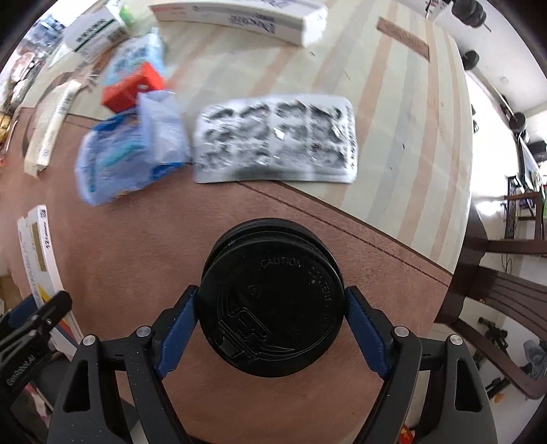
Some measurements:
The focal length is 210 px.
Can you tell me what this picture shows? A black gripper reaches around a round black object on a wooden table, with a silver blister pack, a blue wrapper and some boxes further back.
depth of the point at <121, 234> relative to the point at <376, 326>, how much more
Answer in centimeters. 8.7 cm.
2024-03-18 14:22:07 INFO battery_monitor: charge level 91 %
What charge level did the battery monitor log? 91 %
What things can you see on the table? A round black object, a silver blister pack, a blue crinkled wrapper and some boxes
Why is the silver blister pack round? It isn't round; the silver blister pack is roughly rectangular.
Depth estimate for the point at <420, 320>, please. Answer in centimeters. 15.7 cm.
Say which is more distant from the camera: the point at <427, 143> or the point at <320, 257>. The point at <427, 143>.
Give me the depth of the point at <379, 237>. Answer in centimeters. 15.9 cm.
